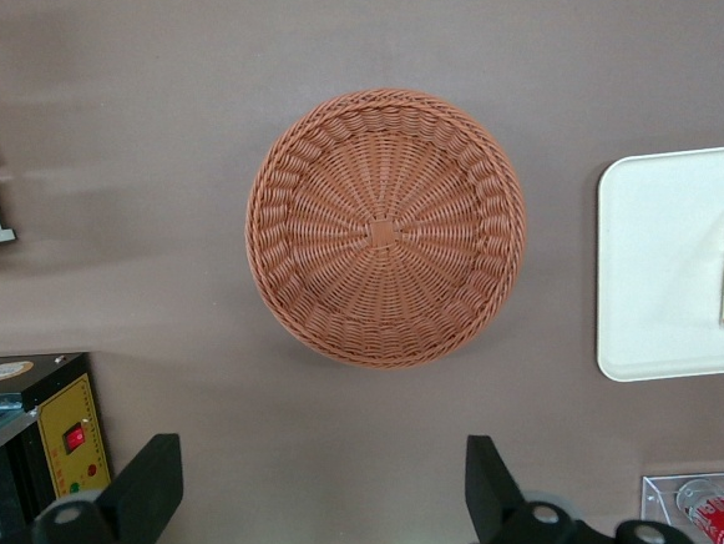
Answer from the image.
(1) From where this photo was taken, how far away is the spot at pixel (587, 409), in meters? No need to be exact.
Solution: 0.60 meters
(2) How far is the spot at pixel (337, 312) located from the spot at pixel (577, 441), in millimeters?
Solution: 350 millimeters
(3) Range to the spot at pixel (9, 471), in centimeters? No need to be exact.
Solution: 49 centimeters
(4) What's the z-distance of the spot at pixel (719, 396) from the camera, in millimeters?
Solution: 589 millimeters
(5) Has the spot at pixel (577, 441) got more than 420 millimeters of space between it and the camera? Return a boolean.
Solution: true
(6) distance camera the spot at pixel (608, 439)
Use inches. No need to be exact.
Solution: 24 inches
